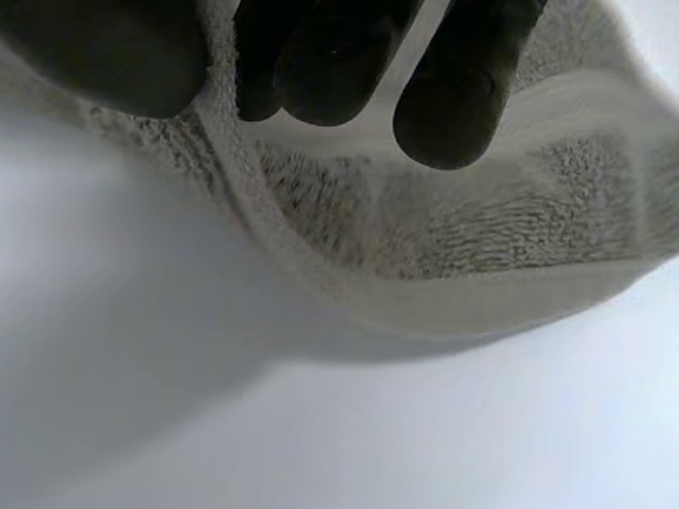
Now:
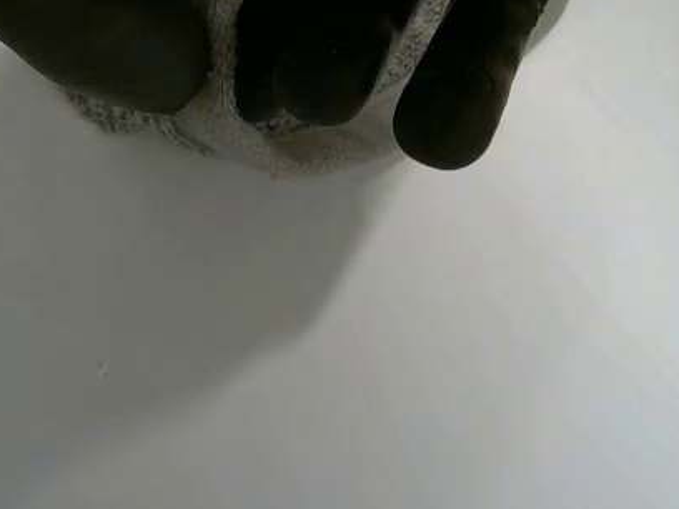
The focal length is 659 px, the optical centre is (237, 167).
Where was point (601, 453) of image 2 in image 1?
out of view
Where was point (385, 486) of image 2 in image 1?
out of view
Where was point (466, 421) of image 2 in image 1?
out of view
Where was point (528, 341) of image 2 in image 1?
out of view
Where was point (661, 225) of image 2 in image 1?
out of view
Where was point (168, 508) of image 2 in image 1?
out of view
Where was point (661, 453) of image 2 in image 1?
out of view
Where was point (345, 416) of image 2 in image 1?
out of view
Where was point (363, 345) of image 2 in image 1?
out of view
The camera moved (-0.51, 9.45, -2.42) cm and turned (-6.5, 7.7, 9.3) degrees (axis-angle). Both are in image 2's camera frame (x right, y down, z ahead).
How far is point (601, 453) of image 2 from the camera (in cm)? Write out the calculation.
Match in image 1: out of view, so can't triangulate
Depth ≈ 16.2 cm
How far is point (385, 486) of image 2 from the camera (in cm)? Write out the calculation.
Match in image 1: out of view, so can't triangulate
Depth ≈ 13.1 cm
